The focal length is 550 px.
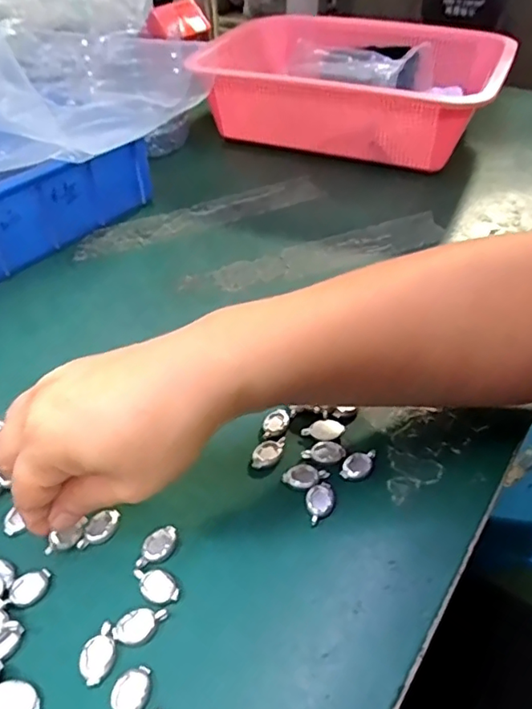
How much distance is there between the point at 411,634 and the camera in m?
0.234

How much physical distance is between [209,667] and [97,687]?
45 millimetres

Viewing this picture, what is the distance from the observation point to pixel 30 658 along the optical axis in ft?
0.742

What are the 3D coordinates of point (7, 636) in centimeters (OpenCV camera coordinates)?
(-10.9, 11.9, 22.9)

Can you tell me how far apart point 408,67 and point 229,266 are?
34.5 cm

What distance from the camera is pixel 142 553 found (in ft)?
0.846

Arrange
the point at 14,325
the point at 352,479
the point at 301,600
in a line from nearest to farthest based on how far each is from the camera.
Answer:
the point at 301,600 → the point at 352,479 → the point at 14,325

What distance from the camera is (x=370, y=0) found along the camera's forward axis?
87.8 centimetres

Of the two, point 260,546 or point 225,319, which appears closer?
point 225,319

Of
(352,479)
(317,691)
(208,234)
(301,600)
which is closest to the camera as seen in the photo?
(317,691)

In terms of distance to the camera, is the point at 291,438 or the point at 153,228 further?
the point at 153,228

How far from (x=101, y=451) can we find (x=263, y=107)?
432 mm

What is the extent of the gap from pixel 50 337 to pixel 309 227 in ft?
0.754

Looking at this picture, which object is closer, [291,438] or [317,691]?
[317,691]

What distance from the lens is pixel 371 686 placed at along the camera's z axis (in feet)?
0.718

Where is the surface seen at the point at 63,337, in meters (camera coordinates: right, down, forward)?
(-0.138, -0.012, 0.376)

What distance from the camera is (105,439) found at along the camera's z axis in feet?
0.701

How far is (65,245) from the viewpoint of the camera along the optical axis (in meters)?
0.457

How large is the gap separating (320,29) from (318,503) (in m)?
0.580

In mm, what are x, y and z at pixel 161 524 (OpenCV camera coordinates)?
(-52, 84, 272)

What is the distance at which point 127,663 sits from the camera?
8.82 inches

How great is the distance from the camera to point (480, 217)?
47.3 cm

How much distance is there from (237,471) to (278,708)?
4.45 inches
